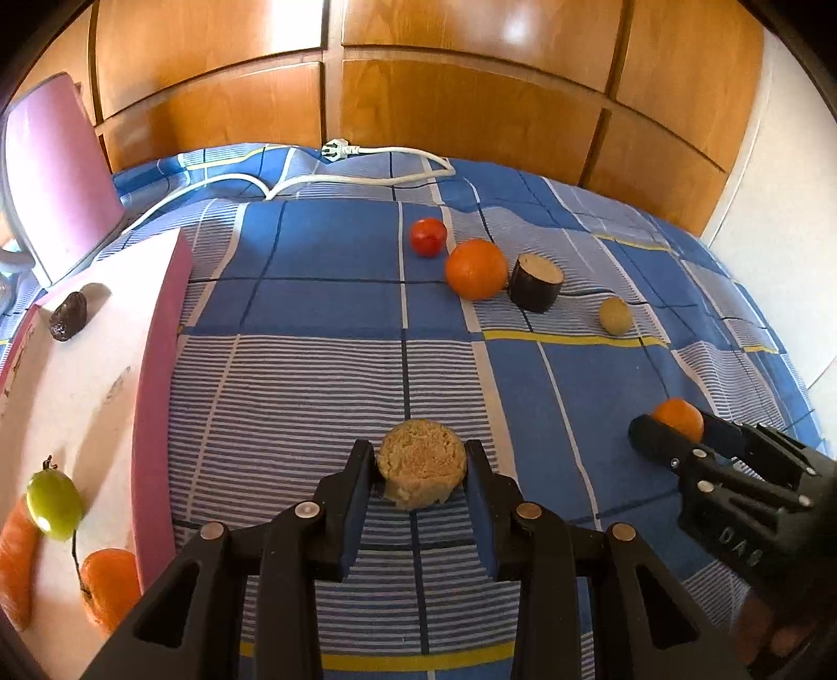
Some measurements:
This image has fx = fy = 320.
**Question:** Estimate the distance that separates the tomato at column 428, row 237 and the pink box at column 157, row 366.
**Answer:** Between the tomato and the pink box, the distance is 18.3 cm.

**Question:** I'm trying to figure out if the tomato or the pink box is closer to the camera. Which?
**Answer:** Comparing the tomato with the pink box, the nearer to the camera is the pink box.

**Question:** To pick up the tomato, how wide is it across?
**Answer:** For the tomato, the width is 2.6 cm.

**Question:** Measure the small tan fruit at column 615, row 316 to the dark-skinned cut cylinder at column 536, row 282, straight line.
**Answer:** The estimated distance from the dark-skinned cut cylinder to the small tan fruit is 6.3 cm.

